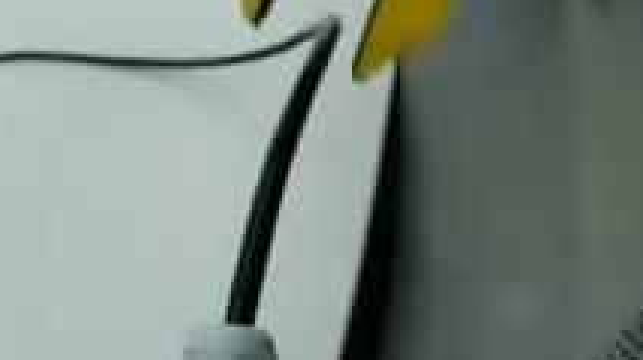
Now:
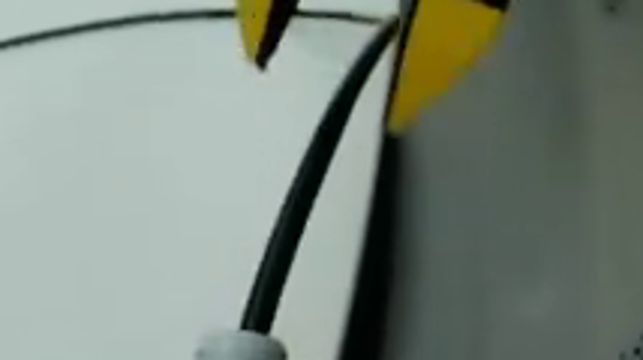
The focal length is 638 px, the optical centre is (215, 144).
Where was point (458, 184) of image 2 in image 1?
[458, 188]
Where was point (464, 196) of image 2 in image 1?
[464, 200]
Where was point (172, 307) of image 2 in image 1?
[170, 306]
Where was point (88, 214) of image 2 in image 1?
[84, 209]
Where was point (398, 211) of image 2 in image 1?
[398, 214]
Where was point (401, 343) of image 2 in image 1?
[401, 346]
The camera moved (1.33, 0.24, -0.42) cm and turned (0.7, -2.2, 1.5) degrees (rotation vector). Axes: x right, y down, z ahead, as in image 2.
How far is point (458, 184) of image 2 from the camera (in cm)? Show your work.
Match in image 1: (458, 188)
Lens distortion: too large to triangulate
Depth by eye ~ 31.7 cm
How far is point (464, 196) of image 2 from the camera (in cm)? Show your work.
Match in image 1: (464, 200)
Lens distortion: too large to triangulate
Depth by eye ~ 31.3 cm
